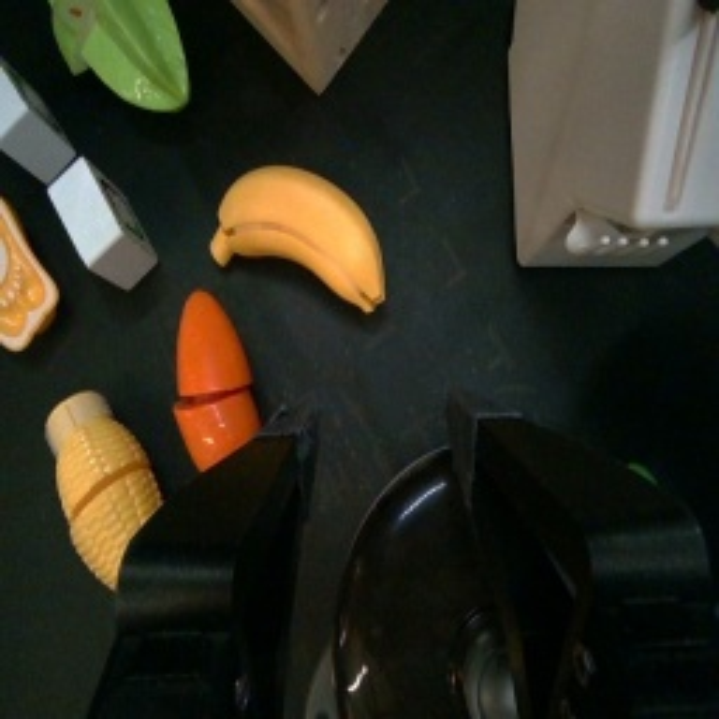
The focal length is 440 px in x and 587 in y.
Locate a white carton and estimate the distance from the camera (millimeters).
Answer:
[605,127], 146 millimeters

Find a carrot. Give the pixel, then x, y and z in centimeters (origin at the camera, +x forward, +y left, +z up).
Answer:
[209, 380], at (19.7, 6.7, -0.4)

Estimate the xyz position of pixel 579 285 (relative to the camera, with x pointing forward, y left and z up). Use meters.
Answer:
(0.226, -0.113, 0.033)

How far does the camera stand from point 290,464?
108mm

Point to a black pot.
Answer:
(450, 605)

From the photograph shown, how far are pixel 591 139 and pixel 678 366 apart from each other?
11.8 cm

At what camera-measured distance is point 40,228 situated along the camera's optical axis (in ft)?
0.790

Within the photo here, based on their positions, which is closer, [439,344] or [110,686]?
[110,686]

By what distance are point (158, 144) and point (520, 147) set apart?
0.193 meters

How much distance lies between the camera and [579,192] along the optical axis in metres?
0.163

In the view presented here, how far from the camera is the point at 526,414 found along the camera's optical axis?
221mm

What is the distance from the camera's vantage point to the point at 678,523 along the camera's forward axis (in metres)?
0.072

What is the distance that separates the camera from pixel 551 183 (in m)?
0.185

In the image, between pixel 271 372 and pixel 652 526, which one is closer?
pixel 652 526

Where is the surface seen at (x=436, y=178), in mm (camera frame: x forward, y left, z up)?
(234, -41, 76)

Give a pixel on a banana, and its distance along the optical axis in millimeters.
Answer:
(304, 231), 208 millimeters

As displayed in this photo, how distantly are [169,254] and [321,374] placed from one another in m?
0.096

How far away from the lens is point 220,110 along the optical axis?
24.3cm

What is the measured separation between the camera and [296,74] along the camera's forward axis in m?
0.243

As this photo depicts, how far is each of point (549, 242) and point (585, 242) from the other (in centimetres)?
3.6

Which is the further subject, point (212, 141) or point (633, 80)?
point (212, 141)
